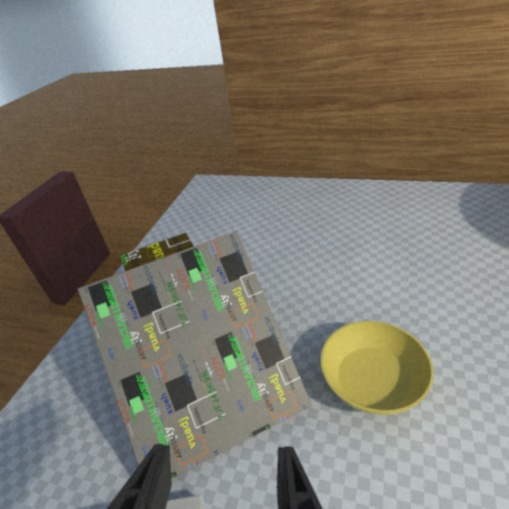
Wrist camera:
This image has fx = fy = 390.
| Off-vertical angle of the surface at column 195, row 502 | 87° |
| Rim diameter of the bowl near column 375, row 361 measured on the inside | 8.3cm |
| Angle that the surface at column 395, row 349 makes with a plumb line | 42° |
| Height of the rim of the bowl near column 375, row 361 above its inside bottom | 2.0cm |
